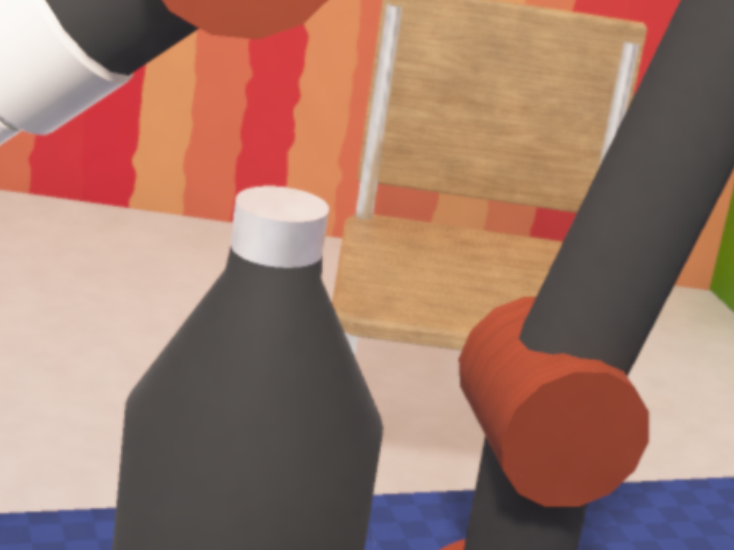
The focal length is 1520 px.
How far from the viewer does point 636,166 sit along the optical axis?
2.269 ft

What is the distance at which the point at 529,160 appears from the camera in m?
2.47

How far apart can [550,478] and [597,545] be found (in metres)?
0.20

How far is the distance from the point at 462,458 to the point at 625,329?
2.07 m

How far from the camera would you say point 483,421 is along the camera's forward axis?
0.75 m

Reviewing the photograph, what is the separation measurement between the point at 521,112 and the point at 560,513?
173.4 centimetres

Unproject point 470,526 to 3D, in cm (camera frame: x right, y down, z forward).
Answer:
(5.3, 12.9, 78.3)

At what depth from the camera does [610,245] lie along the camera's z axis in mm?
701

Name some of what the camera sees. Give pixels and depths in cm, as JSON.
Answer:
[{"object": "bottle", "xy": [246, 439], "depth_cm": 48.8}]

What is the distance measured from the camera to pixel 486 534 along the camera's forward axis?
0.77 metres

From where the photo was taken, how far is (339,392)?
503 mm

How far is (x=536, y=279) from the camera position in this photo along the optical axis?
237.2cm

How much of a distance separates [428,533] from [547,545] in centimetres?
15.2

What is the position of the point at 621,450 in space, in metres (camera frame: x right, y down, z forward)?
(0.123, 0.085, 0.727)

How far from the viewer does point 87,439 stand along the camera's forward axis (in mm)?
2658
